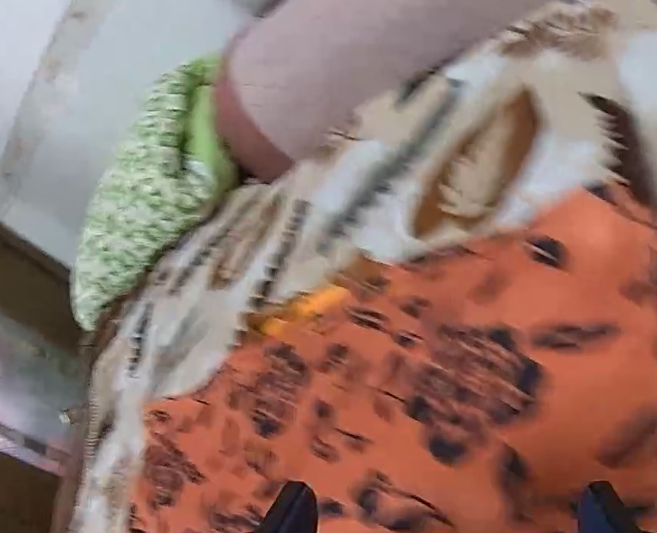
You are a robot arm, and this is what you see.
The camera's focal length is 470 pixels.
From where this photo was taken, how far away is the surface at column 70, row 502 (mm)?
Close to 698 millimetres.

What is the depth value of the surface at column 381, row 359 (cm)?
I'd say 28.8 centimetres.

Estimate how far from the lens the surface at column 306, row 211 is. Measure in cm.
The depth is 56.8 centimetres.

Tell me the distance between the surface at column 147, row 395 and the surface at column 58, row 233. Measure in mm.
Best guess: 998 millimetres.

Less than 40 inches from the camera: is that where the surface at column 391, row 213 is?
yes

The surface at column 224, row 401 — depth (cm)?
Maybe 40.7 centimetres.

